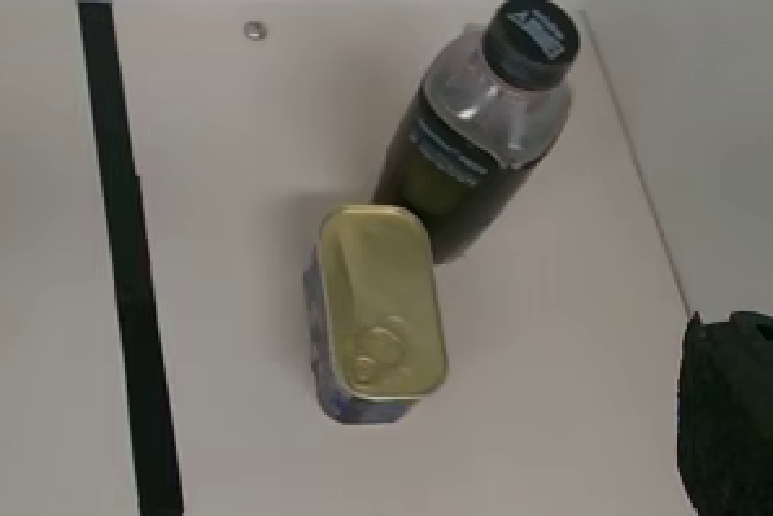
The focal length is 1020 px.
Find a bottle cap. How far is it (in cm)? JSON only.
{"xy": [527, 45], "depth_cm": 42.7}
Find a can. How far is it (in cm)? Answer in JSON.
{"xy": [372, 304], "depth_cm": 48.4}
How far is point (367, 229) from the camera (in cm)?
49.9
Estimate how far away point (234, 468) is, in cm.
47.7
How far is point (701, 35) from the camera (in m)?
0.58
